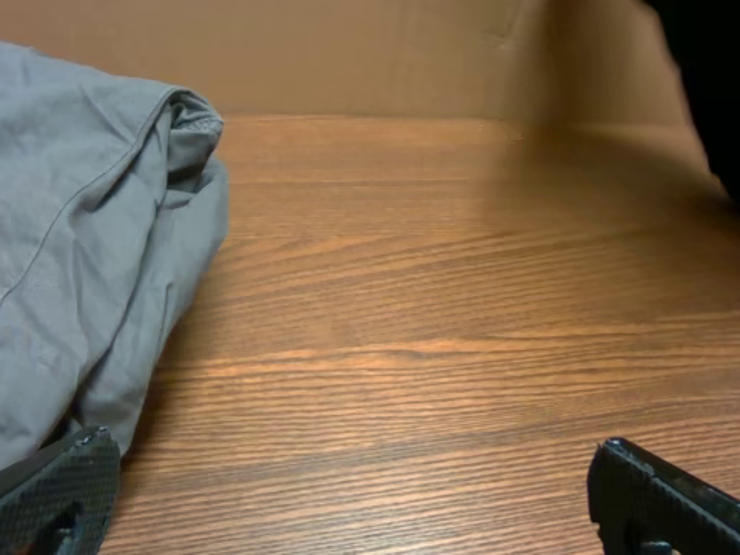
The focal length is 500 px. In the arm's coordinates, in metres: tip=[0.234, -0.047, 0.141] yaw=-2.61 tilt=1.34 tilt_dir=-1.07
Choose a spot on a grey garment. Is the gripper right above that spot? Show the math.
Grey garment: at (2, 245)
Going straight down, the gripper lands: below the image
Offset right in the image ~ -0.129 m
Offset up in the image ~ 0.098 m
Image right, in the arm's axes = (cos(yaw), sin(yaw)) = (cos(-2.61), sin(-2.61)) = (-0.862, -0.507)
Image up, in the arm's axes = (-sin(yaw), cos(yaw)) = (0.507, -0.862)
Move = offset right * image right + offset up * image up = -0.129 * (-0.862, -0.507) + 0.098 * (0.507, -0.862) = (0.161, -0.019) m
New position = tip + move = (0.234, -0.047) + (0.161, -0.019) = (0.395, -0.066) m
Length of the move = sqrt(0.161**2 + (-0.019)**2) = 0.162 m
Lined up (within 0.02 m)? 0.162 >= 0.02, so no
